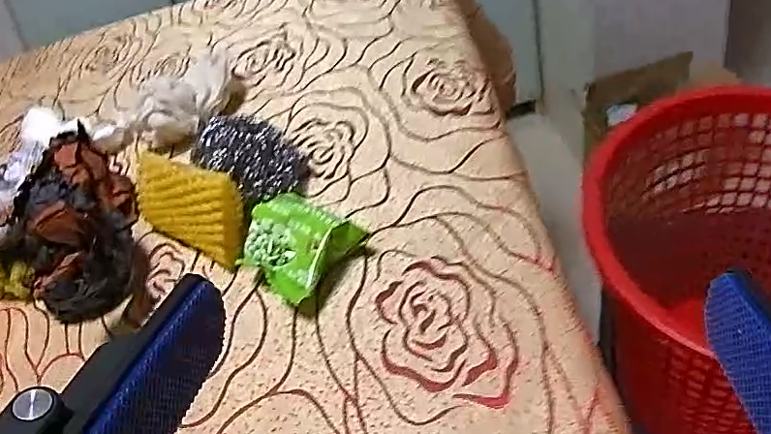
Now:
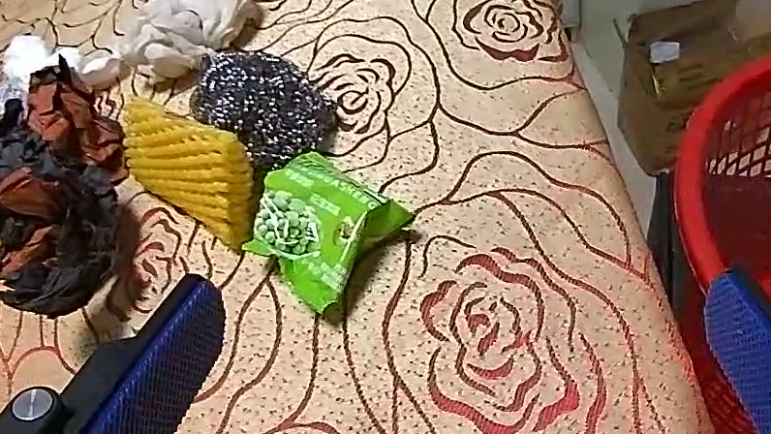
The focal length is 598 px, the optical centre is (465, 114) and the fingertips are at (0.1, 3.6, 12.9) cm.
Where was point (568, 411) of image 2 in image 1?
[489, 369]
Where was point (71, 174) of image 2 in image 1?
[96, 210]
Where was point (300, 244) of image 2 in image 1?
[281, 258]
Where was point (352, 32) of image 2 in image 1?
[319, 101]
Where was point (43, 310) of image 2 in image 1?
[74, 313]
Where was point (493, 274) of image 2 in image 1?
[432, 275]
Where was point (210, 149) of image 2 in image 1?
[210, 186]
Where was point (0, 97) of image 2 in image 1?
[29, 153]
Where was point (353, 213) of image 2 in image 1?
[321, 230]
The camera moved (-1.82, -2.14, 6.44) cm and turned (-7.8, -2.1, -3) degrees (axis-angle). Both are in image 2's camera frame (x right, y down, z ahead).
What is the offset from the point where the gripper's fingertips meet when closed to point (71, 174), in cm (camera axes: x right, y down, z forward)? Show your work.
Same point in image 1: (96, 210)
Lens distortion: large, but it has little effect on this depth
With the camera's turn undone = (96, 210) rotated by (7.8, 2.1, 3) degrees = (127, 108)
Shift in y = 108 − 174 = -66 px
Pixels from centre = 108 − 114 = -6 px
Depth = (focal length × move down − pixels from centre × move ahead) / shift = (598 × (-2.14) − (-6) × 6.44) / (-66) = (-1279.72 − (-38.64)) / (-66) = -1241.08 / (-66) = 18.8 cm
Right of the camera ≈ -14.8 cm
Down from the camera ≈ 2.3 cm
Offset = (right, down, depth) − fingertips = (-14.8, 2.3, 18.8) − (0.1, 3.6, 12.9) = (-14.9, -1.3, 5.9) cm
Between the fingers? no
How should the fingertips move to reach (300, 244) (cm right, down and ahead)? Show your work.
Same point in image 1: (281, 258)
Lens distortion: small
With the camera's turn undone = (281, 258) rotated by (7.8, 2.1, 3) degrees = (304, 164)
Shift in y = 164 − 244 = -80 px
Pixels from centre = 164 − 114 = 50 px
Depth = (focal length × move down − pixels from centre × move ahead) / shift = (598 × (-2.14) − 50 × 6.44) / (-80) = (-1279.72 − 322) / (-80) = -1601.72 / (-80) = 20.0 cm
Right of the camera ≈ -5.7 cm
Down from the camera ≈ 4.6 cm
Offset = (right, down, depth) − fingertips = (-5.7, 4.6, 20.0) − (0.1, 3.6, 12.9) = (-5.8, 1.0, 7.1) cm
Between the fingers? no
